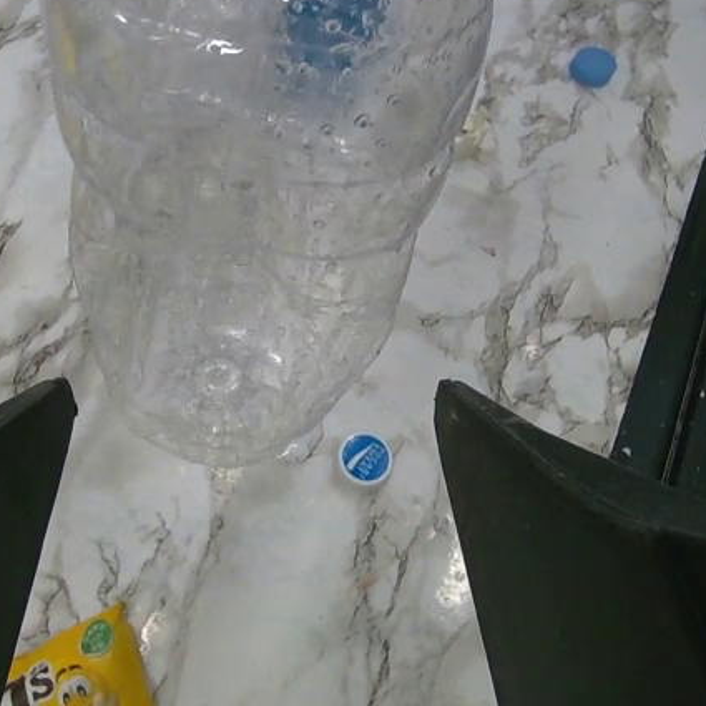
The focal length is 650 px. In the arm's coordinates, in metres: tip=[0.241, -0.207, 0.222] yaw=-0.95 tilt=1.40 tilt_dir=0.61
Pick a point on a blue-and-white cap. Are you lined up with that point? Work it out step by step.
Blue-and-white cap: pixel (366, 459)
Spot straight below the gripper: (249, 555)
Offset right in the picture ≈ 0.060 m
Offset up in the picture ≈ 0.046 m
Picture right, in the arm's axes = (cos(yaw), sin(yaw)) = (cos(-0.95), sin(-0.95)) = (0.582, -0.813)
Picture up, in the arm's axes = (-sin(yaw), cos(yaw)) = (0.813, 0.582)
Move = offset right * picture right + offset up * picture up = 0.060 * (0.582, -0.813) + 0.046 * (0.813, 0.582) = (0.072, -0.022) m
Target = tip + move = (0.241, -0.207) + (0.072, -0.022) = (0.313, -0.229) m
Length of the move = sqrt(0.072^2 + (-0.022)^2) = 0.075 m
Lined up (within 0.02 m)? 0.075 >= 0.02, so no
